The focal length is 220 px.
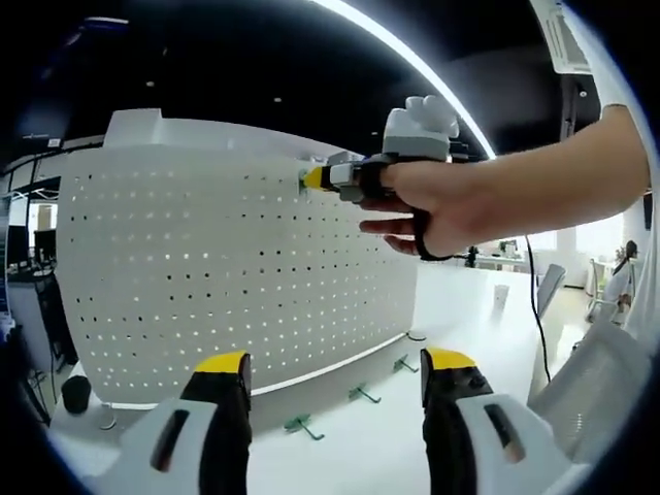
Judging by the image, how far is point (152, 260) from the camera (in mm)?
196

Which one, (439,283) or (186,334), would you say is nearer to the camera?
(186,334)

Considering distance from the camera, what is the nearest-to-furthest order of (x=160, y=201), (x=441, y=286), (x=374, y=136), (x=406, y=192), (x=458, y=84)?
(x=406, y=192) < (x=160, y=201) < (x=441, y=286) < (x=458, y=84) < (x=374, y=136)

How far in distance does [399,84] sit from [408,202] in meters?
2.746

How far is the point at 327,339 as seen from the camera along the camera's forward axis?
0.371 m

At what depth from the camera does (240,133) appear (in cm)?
240.1

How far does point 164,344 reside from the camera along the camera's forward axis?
0.668 ft

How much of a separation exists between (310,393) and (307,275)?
199mm

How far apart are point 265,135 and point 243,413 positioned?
3175 millimetres

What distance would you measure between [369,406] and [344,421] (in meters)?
0.050

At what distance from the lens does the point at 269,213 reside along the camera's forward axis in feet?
0.953

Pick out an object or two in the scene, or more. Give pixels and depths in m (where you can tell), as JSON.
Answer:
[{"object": "white perforated mounting plate", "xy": [206, 268], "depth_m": 0.242}, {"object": "white table", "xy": [361, 454]}]

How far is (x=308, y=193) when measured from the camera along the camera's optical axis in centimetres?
32.6

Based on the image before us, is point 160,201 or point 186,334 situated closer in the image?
point 160,201

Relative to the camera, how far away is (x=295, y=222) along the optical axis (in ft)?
1.038

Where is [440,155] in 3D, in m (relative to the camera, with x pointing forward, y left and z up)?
(0.171, -0.100, 0.090)

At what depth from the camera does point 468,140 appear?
313.2 cm

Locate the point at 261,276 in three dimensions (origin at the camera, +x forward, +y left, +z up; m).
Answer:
(0.290, 0.100, -0.035)
